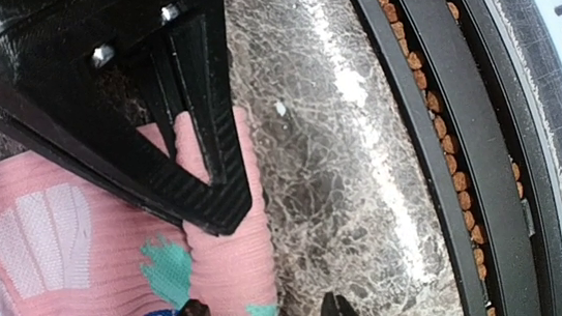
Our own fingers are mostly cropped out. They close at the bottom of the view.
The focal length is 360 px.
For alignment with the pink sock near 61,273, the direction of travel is left.
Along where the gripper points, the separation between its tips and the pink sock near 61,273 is 0.7 in.
